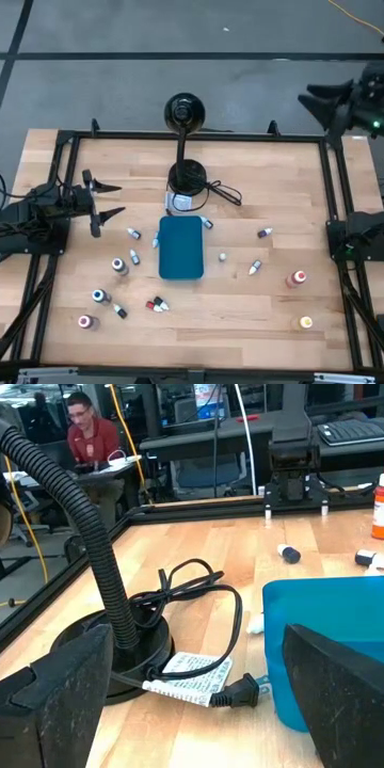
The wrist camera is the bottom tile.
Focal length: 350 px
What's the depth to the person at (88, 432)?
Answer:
2505 mm.
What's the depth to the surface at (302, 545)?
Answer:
571 mm.
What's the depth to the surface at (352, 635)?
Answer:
348 mm.
